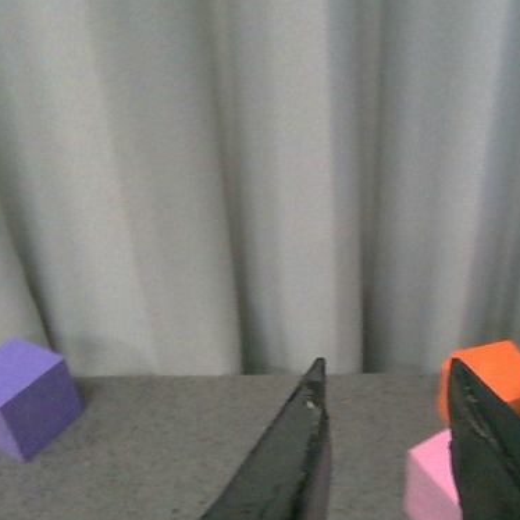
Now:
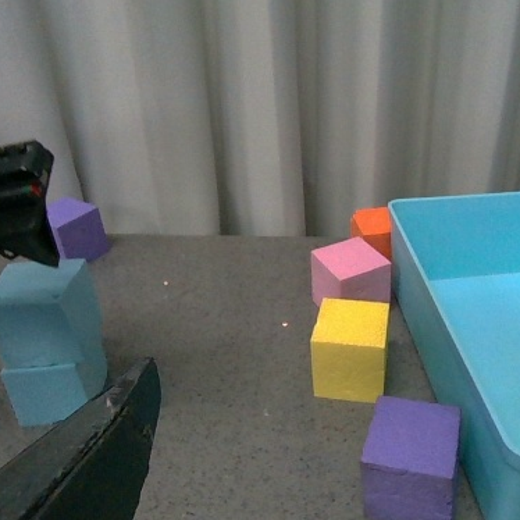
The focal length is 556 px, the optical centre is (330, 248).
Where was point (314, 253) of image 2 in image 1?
[414, 453]
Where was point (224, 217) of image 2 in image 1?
[246, 344]
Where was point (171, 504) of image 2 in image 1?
out of view
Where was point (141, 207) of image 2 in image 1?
[128, 342]
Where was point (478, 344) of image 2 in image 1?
out of view
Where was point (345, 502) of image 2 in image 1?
out of view
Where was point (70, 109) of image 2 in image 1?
[19, 210]
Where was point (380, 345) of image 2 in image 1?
out of view
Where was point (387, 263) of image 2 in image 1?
out of view
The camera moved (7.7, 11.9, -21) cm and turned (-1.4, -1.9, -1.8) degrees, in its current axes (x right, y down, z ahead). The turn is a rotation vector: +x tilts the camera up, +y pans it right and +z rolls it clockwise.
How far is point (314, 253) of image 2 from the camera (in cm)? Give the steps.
Match in image 1: (414, 453)
Lens distortion: small
With the camera's turn undone = (414, 453) rotated by (1.4, 1.9, 1.8) degrees = (426, 442)
Shift in y = 442 − 253 = 189 px
Pixels from centre = 442 − 248 = 194 px
Depth = (focal length × move down − pixels from centre × move ahead) ÷ shift = (556 × 11.9 − 194 × (-21)) ÷ 189 = (6616.4 − (-4074)) ÷ 189 = 10690.4 ÷ 189 = 56.6 cm
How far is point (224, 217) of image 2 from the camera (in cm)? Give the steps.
Match in image 1: (246, 344)
Lens distortion: small
With the camera's turn undone = (246, 344) rotated by (1.4, 1.9, 1.8) degrees = (262, 327)
Shift in y = 327 − 217 = 110 px
Pixels from centre = 327 − 248 = 79 px
Depth = (focal length × move down − pixels from centre × move ahead) ÷ shift = (556 × 11.9 − 79 × (-21)) ÷ 110 = (6616.4 − (-1659)) ÷ 110 = 8275.4 ÷ 110 = 75.2 cm
